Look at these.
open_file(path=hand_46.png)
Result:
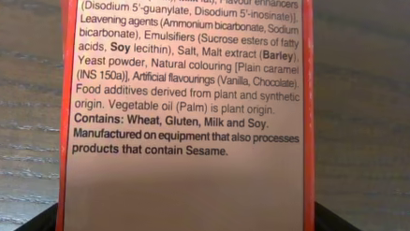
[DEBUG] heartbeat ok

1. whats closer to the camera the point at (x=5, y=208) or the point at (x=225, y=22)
point at (x=225, y=22)
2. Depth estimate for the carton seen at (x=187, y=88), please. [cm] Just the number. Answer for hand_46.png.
7.3
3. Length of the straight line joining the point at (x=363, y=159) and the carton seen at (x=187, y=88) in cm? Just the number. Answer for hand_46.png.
8.3
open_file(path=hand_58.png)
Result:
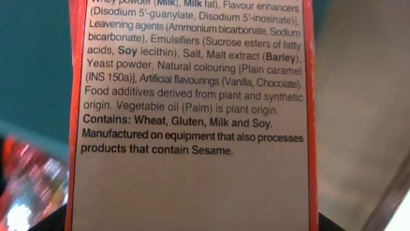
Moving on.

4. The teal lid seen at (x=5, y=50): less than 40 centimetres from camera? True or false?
True
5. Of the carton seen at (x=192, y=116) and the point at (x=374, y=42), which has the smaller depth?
carton seen at (x=192, y=116)
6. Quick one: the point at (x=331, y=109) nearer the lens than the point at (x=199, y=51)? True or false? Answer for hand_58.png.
False
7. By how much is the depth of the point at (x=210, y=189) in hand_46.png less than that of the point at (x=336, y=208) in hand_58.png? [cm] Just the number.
18.5
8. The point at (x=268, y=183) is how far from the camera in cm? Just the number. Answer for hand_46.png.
7.3
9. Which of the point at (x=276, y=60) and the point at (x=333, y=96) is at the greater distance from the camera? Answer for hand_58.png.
point at (x=333, y=96)
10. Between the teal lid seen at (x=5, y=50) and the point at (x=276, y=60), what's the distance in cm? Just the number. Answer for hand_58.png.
16.2
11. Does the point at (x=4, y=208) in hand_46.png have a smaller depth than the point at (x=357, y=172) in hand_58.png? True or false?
True
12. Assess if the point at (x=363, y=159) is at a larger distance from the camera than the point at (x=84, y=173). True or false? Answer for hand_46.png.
True
